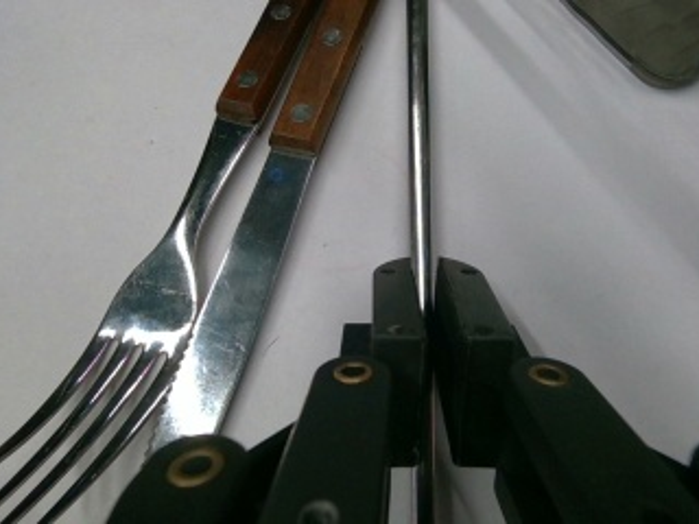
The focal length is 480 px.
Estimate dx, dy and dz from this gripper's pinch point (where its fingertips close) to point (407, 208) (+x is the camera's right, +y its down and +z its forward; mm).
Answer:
(0, -21, 12)

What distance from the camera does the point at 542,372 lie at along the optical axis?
2.62 inches

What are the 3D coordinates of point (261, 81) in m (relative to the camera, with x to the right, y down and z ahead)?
(-0.024, -0.050, 0.133)

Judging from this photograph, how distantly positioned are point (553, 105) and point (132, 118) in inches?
4.88

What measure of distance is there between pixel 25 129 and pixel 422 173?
12.1 centimetres

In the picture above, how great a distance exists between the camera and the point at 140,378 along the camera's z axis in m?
0.110

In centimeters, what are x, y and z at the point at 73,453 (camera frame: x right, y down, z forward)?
(-6.1, 4.2, 10.7)

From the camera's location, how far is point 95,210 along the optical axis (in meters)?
0.134

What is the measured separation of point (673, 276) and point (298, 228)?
9.3 cm

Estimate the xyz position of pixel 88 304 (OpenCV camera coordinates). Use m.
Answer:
(-0.065, 0.011, 0.122)

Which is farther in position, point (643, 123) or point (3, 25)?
point (3, 25)

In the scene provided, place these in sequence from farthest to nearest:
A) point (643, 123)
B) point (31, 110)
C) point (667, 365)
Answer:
point (31, 110) → point (643, 123) → point (667, 365)

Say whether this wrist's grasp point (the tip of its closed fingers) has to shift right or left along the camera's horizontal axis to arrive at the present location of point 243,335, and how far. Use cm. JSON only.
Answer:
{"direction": "left", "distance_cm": 3.9}

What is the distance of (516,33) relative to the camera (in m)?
0.144

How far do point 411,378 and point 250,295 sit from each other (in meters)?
0.054

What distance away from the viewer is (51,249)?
13.0 cm

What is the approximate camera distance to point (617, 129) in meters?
0.127

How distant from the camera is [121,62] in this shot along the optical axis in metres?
0.156

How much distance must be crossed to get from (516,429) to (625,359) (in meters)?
0.059

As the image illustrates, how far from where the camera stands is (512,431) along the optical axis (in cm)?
6.7

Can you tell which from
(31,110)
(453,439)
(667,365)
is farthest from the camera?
(31,110)

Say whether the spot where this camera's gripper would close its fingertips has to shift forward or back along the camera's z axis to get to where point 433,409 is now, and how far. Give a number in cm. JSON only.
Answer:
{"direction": "back", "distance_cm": 2.5}

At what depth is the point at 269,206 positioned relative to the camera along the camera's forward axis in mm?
123

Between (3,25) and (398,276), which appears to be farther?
(3,25)

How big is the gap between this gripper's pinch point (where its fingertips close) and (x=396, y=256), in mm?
9

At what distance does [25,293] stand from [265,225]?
0.065 m
